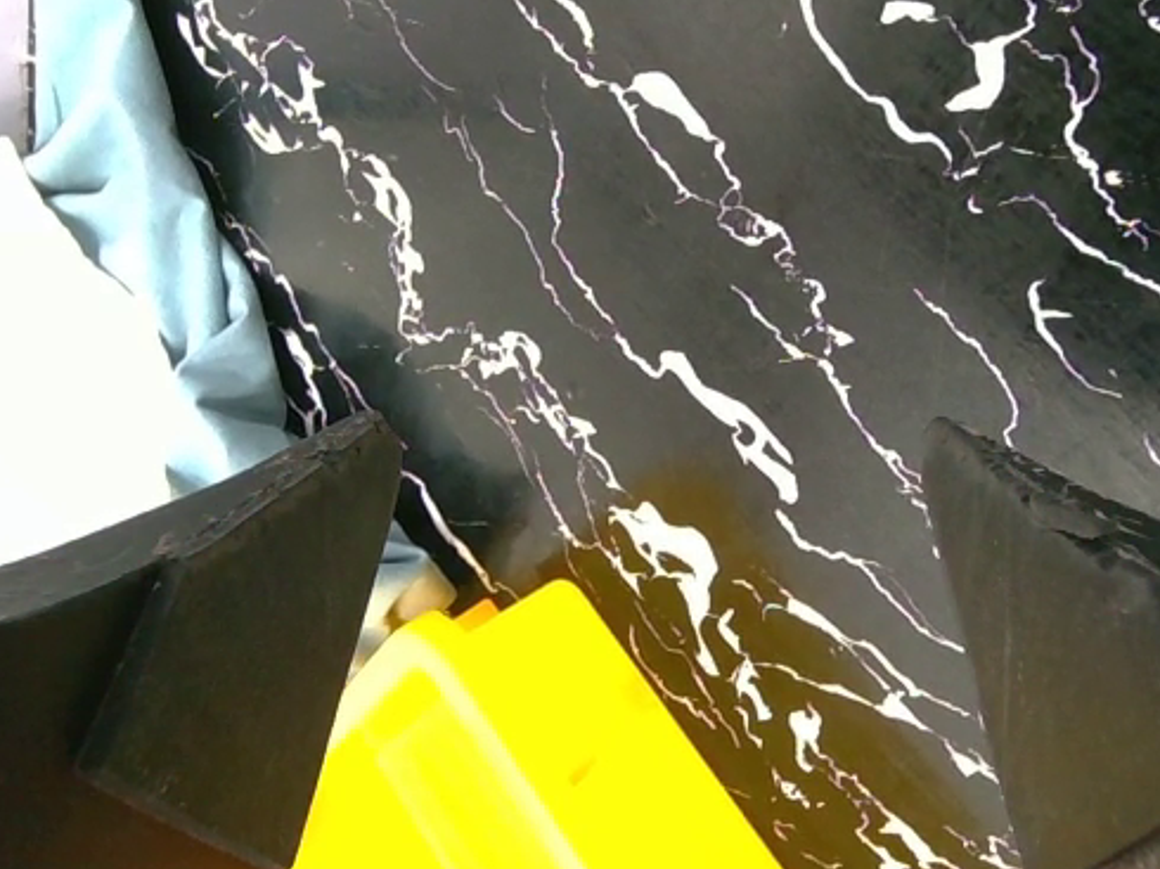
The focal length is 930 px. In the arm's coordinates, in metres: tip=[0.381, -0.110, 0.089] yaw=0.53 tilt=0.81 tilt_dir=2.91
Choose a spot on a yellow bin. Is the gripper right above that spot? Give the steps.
Yellow bin: pixel (507, 749)
Where the gripper would land: (877, 316)
Gap right in the picture ~ -0.068 m
Gap up in the picture ~ -0.124 m
Picture right, in the arm's axes = (cos(yaw), sin(yaw)) = (cos(0.53), sin(0.53)) = (0.863, 0.506)
Picture up, in the arm's axes = (-sin(yaw), cos(yaw)) = (-0.506, 0.863)
Move = gap right * picture right + gap up * picture up = -0.068 * (0.863, 0.506) + (-0.124) * (-0.506, 0.863) = (0.004, -0.141) m
Target = tip + move = (0.381, -0.110) + (0.004, -0.141) = (0.385, -0.251) m
Distance to move = sqrt(0.004**2 + (-0.141)**2) = 0.141 m
Lined up (within 0.02 m)? 0.141 >= 0.02, so no
